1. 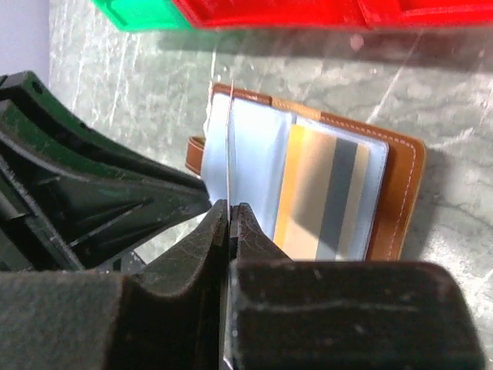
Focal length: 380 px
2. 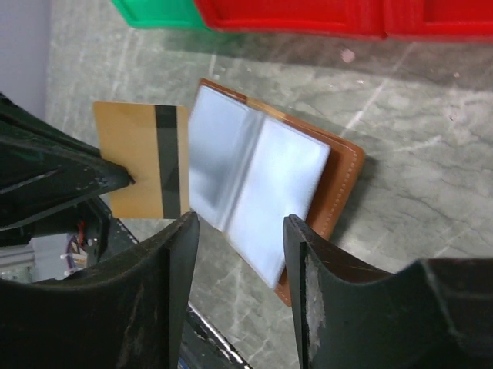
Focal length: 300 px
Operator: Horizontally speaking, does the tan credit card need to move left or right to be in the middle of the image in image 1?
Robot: Left
